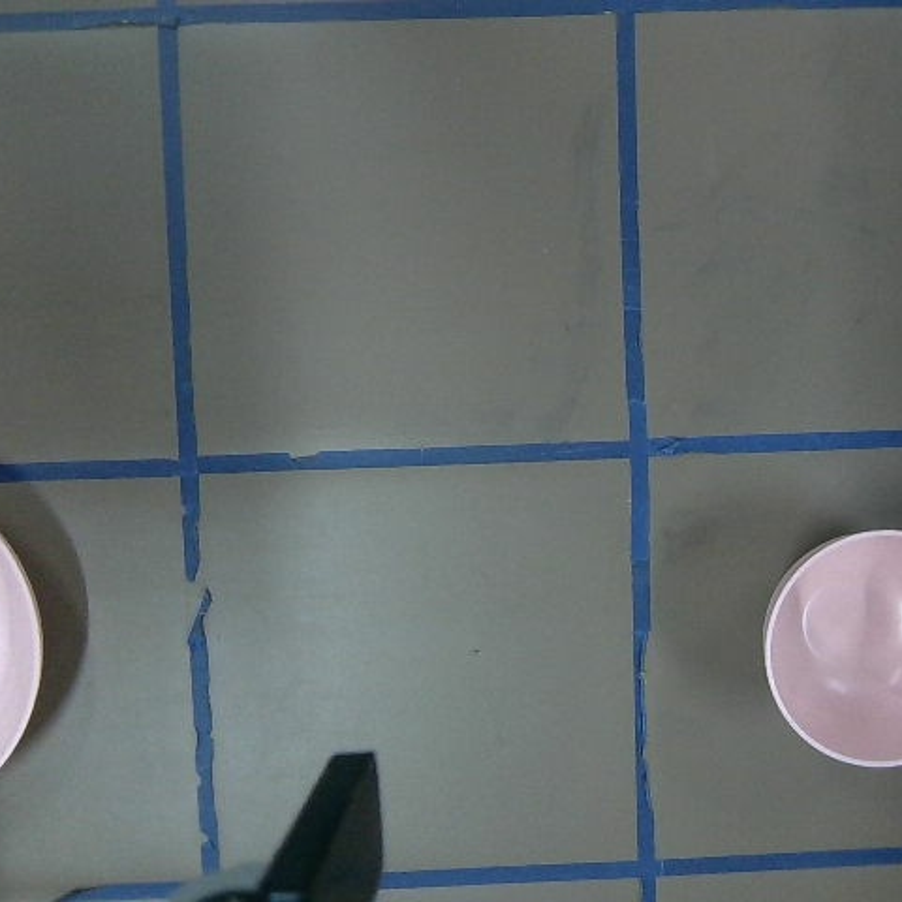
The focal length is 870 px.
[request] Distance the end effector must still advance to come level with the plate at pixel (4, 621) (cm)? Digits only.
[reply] 29.4
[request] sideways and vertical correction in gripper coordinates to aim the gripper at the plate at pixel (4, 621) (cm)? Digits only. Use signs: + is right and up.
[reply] (-31.8, -6.3)
